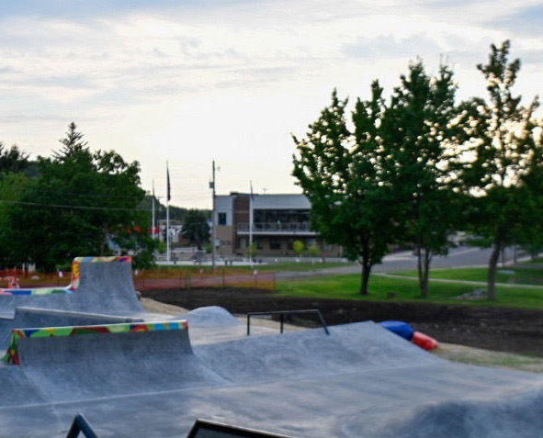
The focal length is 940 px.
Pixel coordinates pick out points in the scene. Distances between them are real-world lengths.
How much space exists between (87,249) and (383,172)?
71.5 ft

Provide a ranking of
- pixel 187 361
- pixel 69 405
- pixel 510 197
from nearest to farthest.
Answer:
pixel 69 405 < pixel 187 361 < pixel 510 197

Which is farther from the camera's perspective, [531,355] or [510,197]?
[510,197]

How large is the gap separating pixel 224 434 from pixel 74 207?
153 feet

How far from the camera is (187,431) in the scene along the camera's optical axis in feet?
39.7

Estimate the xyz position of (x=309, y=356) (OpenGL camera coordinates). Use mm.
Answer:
(740, -2723, -18467)

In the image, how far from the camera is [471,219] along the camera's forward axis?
41.8 m

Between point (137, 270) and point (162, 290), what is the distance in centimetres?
1237

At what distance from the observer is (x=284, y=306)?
38.6 metres

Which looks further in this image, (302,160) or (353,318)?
(302,160)

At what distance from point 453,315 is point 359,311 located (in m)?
3.56

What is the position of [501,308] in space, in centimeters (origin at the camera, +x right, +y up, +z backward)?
(905, -356, -3767)

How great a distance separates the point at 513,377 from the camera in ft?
58.5

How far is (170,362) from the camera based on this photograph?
53.5 feet

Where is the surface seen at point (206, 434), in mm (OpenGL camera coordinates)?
(-773, -2568, -10998)

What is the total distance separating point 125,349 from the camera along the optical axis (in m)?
16.1

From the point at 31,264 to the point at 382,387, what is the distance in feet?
149

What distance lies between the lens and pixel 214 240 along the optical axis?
216 feet

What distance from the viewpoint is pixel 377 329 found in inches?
841

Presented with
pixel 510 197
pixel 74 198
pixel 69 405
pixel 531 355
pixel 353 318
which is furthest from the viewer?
pixel 74 198

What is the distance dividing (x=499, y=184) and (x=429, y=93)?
5.07 metres

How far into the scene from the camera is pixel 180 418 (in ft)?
42.4

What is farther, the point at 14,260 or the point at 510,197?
the point at 14,260
